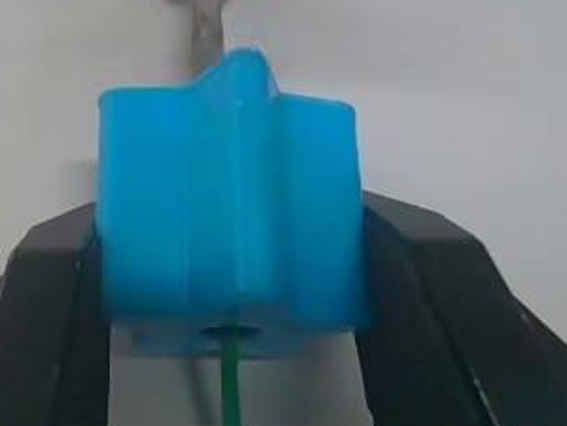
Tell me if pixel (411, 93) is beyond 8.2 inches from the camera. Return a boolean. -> False
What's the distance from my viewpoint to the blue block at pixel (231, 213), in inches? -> 3 inches.
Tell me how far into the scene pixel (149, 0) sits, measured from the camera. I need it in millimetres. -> 114 millimetres.
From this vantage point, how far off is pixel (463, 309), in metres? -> 0.07 metres.
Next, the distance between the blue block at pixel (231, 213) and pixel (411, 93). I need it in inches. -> 2 inches.
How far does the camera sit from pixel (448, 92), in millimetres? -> 120 millimetres.
